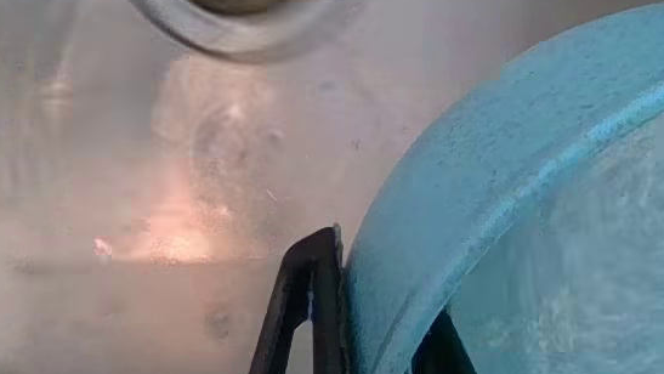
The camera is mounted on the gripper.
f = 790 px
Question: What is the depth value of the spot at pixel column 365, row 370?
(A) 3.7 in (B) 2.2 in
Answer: A

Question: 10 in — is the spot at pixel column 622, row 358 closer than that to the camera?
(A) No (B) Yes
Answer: B

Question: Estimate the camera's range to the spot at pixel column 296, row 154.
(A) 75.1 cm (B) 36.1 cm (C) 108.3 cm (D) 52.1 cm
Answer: B

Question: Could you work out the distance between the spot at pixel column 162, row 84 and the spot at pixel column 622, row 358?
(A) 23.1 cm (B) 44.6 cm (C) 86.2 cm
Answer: A

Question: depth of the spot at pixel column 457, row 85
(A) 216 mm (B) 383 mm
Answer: B

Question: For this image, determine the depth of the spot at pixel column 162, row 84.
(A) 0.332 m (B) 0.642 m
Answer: A

